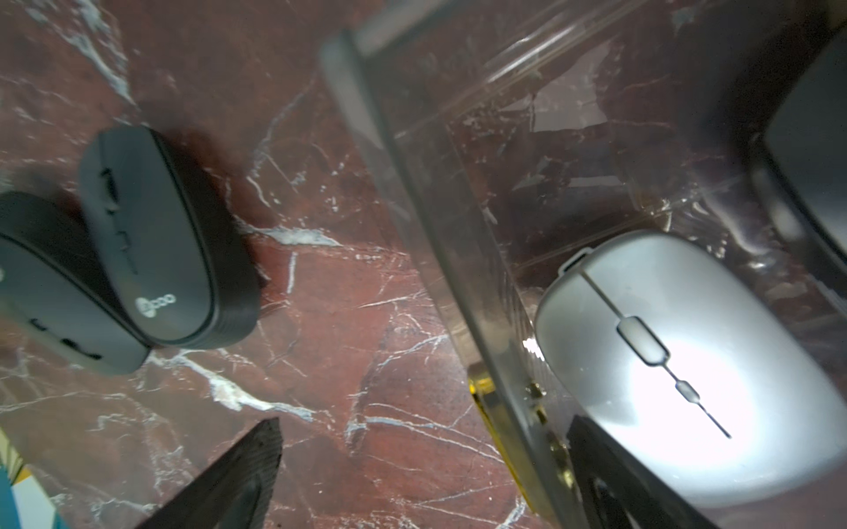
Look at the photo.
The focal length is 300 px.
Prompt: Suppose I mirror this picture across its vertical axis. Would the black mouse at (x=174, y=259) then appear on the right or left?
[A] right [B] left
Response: A

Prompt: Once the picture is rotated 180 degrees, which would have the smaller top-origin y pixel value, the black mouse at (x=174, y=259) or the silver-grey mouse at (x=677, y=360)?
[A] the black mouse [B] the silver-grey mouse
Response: B

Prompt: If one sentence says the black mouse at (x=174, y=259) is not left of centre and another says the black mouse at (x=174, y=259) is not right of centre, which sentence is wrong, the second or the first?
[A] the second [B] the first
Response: B

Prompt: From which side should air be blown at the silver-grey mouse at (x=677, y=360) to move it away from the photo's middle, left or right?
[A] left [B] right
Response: A

